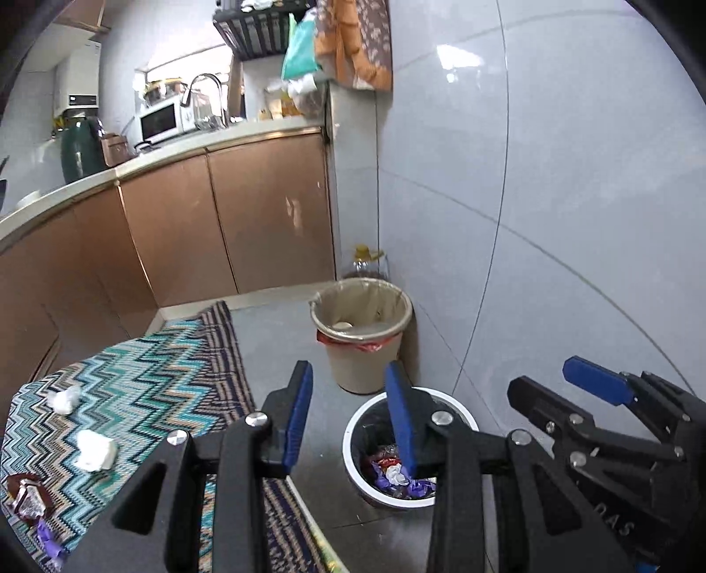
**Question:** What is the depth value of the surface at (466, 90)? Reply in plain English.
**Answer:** 0.302 m.

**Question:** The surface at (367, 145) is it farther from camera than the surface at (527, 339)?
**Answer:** yes

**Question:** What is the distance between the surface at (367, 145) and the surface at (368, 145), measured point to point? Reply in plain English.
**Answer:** 0.003 m or so.

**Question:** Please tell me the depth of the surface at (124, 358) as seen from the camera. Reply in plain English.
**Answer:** It's roughly 0.306 m from the lens.

